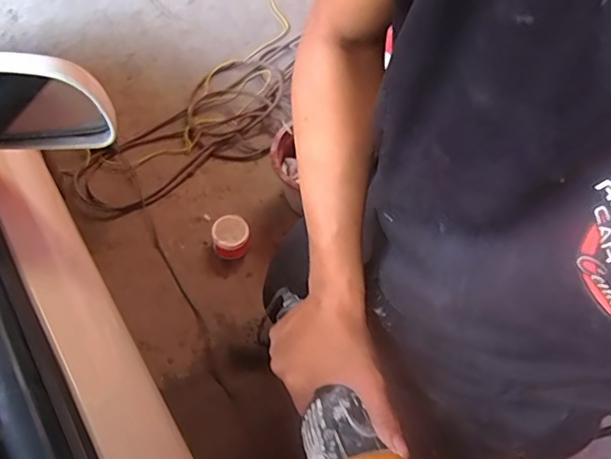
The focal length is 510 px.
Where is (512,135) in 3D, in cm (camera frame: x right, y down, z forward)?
(10.1, -4.7, 27.4)

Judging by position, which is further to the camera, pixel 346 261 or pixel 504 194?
pixel 346 261

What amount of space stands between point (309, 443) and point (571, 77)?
0.346 m

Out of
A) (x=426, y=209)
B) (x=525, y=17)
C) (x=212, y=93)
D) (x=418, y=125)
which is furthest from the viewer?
(x=212, y=93)

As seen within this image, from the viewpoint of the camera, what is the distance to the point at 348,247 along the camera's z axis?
454 mm

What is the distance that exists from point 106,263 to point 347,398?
43.22 inches

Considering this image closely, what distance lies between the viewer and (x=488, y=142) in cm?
29.1

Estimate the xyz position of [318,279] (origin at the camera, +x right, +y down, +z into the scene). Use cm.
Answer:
(1.0, 4.5, 46.9)

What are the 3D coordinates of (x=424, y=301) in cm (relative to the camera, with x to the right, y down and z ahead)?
(8.7, 5.5, 40.1)

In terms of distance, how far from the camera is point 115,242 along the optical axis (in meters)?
1.407

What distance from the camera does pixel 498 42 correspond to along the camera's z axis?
0.255 metres

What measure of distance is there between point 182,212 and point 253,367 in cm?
50.4

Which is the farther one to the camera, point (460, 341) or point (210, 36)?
point (210, 36)

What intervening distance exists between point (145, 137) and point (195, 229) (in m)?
0.397

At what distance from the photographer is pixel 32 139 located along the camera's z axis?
1.841 ft

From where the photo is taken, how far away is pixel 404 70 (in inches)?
12.35

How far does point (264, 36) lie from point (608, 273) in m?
1.848

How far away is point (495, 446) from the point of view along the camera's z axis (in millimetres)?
505

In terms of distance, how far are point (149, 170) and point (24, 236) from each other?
1.011 meters

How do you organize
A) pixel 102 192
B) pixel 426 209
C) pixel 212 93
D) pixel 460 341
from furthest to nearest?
pixel 212 93
pixel 102 192
pixel 460 341
pixel 426 209

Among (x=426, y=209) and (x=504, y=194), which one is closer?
(x=504, y=194)

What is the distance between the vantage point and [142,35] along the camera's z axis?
1.803m

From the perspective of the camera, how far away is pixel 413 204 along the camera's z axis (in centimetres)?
38.7
